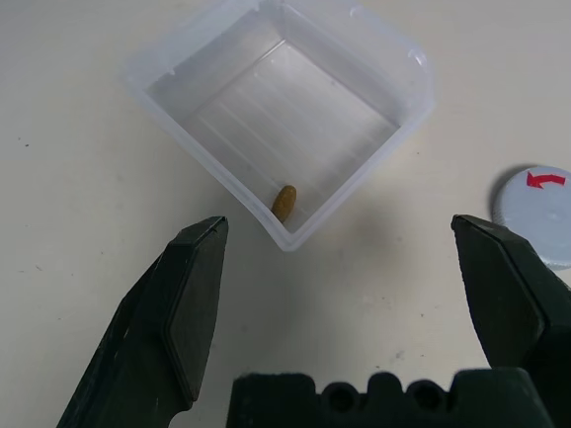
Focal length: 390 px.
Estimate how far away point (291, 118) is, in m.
0.211
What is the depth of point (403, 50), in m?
0.200
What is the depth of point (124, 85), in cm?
22.0
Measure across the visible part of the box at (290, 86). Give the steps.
Physical size ≈ 11.2 cm
Opposite edges: (211, 4), (371, 170)
Size in the image = √((371 - 211)² + (170 - 4)²) = 231 px
